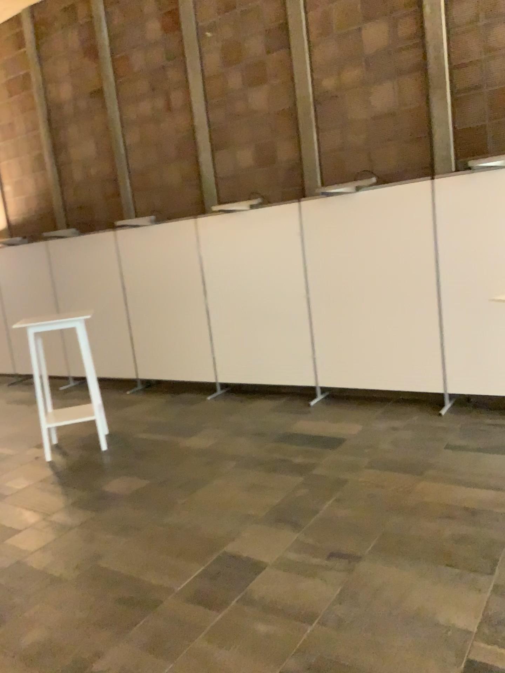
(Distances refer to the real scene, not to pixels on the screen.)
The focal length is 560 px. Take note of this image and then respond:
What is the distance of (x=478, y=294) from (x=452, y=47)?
1.98 metres

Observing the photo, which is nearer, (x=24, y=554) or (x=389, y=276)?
(x=24, y=554)

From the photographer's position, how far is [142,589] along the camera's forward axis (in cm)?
275

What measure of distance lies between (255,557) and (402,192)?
10.6 feet

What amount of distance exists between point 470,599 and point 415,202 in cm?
322

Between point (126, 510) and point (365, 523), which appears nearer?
point (365, 523)

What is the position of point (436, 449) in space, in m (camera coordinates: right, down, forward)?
(1.31, 0.85, 3.97)

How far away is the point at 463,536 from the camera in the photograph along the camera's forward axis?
2869 millimetres

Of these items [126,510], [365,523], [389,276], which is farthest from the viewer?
[389,276]

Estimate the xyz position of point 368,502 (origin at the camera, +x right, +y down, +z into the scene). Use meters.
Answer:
(0.70, 1.03, 3.35)

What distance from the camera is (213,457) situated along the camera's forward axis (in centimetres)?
434

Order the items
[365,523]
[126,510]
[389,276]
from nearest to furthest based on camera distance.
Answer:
1. [365,523]
2. [126,510]
3. [389,276]

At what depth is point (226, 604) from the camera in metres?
2.55

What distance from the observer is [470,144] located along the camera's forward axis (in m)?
4.58

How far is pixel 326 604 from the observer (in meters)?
2.48

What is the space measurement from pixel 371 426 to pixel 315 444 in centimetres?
55

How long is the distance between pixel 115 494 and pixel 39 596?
112 centimetres

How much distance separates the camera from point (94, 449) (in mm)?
4793

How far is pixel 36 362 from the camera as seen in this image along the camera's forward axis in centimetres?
459

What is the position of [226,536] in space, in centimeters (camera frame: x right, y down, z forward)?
(-14, 116, 315)

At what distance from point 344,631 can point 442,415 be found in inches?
104

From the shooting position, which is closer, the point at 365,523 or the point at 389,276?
the point at 365,523

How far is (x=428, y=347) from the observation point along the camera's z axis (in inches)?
190
